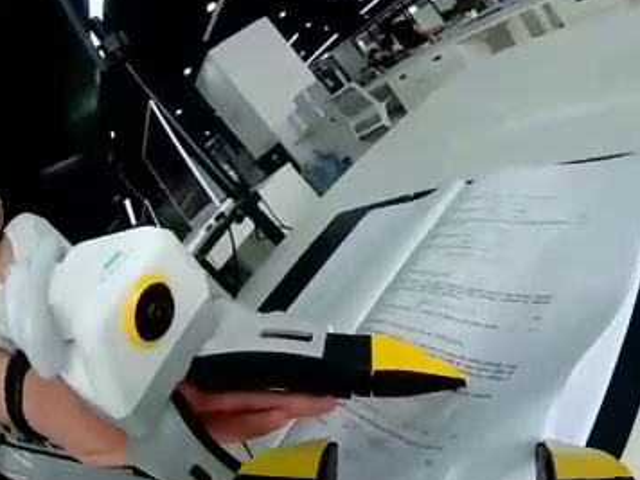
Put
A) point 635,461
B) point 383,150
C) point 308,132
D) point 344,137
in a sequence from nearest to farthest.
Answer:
point 635,461 → point 383,150 → point 344,137 → point 308,132

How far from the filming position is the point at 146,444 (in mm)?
132

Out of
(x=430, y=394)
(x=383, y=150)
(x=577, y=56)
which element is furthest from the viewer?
(x=383, y=150)

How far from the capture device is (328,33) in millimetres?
5132

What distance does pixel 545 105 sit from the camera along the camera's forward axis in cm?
38.4

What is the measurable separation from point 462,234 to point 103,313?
0.24 m

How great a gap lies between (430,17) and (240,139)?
121.23 inches

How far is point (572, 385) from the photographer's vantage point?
0.388 ft

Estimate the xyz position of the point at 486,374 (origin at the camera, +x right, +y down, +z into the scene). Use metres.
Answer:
(0.076, 0.064, 0.158)

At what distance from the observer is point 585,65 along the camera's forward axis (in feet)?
1.33

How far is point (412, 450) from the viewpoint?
0.15 m

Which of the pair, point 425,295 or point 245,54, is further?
point 245,54

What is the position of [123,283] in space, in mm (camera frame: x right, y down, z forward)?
(-69, 12, 119)

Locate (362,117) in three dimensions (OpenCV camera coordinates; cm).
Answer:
(34.2, -112.8, 337.5)

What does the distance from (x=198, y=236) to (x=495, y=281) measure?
1.793 ft

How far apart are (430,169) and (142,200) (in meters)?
1.53

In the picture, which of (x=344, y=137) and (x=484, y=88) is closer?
(x=484, y=88)

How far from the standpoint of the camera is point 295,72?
462.3cm

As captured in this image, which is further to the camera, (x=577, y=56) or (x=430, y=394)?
(x=577, y=56)

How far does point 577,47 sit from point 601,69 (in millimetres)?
199

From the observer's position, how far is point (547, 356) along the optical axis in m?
0.14

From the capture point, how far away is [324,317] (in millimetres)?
343

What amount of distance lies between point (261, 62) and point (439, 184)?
474.4 centimetres
